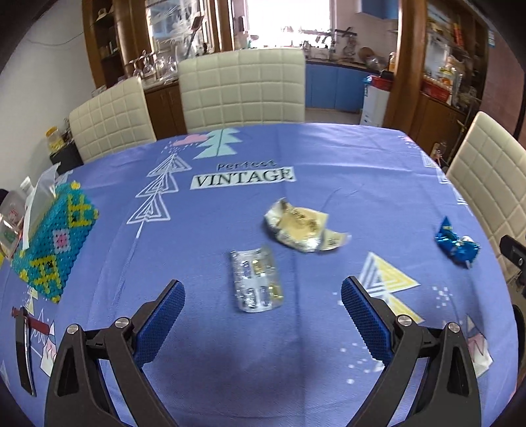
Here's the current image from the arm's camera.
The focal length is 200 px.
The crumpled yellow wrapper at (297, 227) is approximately 50 millimetres in width.
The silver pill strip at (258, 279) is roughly 47 millimetres across.
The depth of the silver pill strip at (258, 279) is 204 millimetres.
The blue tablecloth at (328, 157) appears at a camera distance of 348 millimetres.
